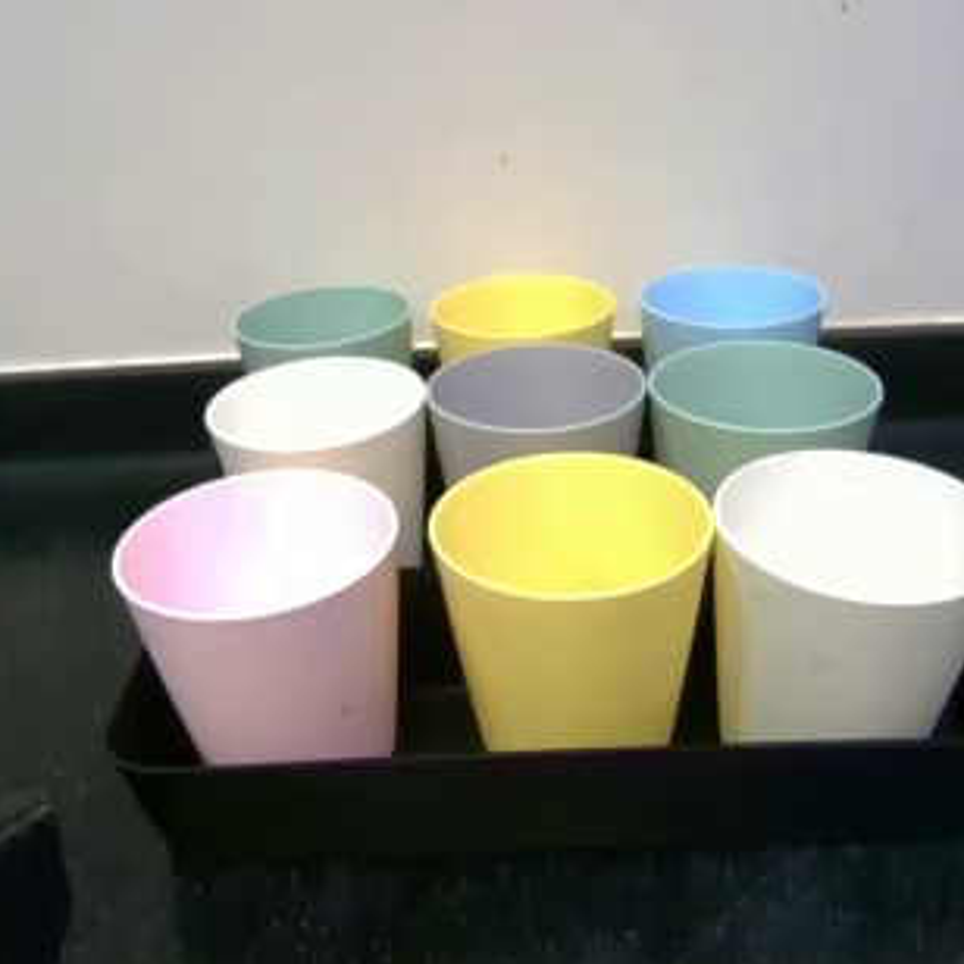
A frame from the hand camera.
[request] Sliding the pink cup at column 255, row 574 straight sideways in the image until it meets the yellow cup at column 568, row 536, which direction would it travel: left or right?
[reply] right
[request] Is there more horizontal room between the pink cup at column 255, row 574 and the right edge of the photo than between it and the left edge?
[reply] yes
